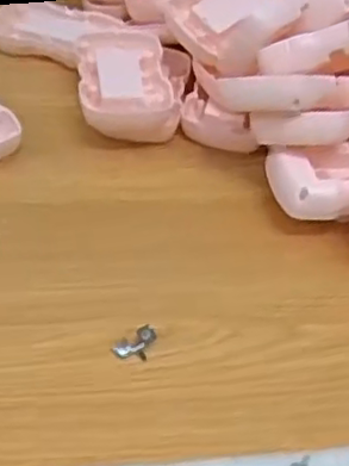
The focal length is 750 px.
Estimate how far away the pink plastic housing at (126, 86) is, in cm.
47.1
